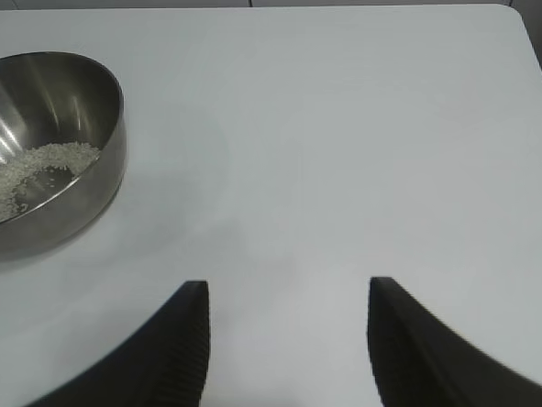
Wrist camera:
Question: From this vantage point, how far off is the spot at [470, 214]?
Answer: 15.1in.

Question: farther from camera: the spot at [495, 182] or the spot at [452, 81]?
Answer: The spot at [452, 81].

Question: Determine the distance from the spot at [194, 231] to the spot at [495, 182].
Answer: 10.2in.

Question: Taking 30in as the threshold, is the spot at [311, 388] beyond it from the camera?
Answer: No.

